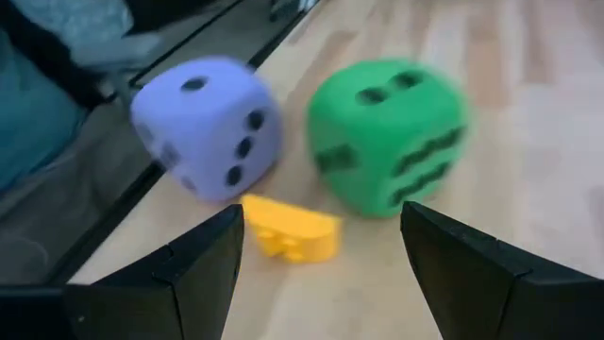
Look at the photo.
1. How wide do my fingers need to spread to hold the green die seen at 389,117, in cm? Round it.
Approximately 10 centimeters.
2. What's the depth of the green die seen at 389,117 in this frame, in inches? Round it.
Approximately 7 inches.
